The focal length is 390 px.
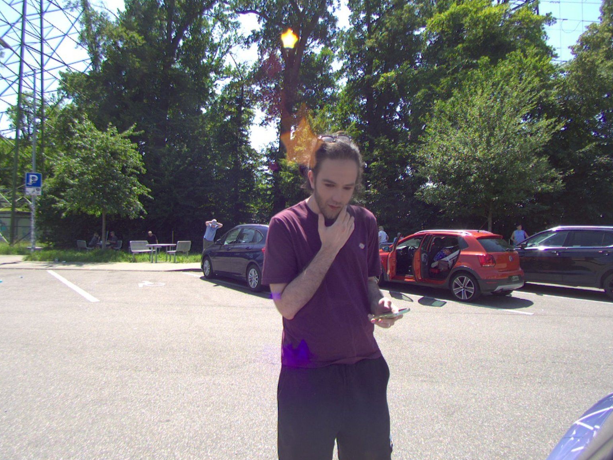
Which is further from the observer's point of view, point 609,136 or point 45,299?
point 609,136

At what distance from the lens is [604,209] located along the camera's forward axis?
21131 mm

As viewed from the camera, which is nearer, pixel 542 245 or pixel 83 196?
pixel 542 245

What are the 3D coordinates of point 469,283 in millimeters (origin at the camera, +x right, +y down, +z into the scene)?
(3348, 1063, 8556)

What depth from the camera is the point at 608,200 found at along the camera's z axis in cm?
2206

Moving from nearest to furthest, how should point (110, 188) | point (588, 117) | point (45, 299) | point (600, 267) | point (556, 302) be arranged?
point (45, 299), point (556, 302), point (600, 267), point (110, 188), point (588, 117)

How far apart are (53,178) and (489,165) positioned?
2944cm

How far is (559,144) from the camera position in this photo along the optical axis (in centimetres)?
2237

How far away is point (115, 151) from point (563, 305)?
17.7 metres

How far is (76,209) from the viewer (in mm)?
17703

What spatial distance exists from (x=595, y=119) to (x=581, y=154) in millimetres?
2050

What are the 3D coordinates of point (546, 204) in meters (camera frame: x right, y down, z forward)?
(12.36, -1.27, 21.67)

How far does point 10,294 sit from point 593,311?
11.5 meters

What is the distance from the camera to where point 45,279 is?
10.5 metres

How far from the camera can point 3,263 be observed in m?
14.4

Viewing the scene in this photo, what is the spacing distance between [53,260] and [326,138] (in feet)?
58.4

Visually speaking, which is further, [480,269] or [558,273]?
[558,273]

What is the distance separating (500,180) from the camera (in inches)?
681

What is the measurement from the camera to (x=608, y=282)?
931 centimetres

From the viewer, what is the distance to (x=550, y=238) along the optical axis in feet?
37.2

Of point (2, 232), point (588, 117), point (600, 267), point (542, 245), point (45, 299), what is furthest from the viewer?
point (2, 232)

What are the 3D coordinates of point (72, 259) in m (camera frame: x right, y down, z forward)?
(-9.74, 1.18, 15.59)

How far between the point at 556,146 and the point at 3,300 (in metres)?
24.8
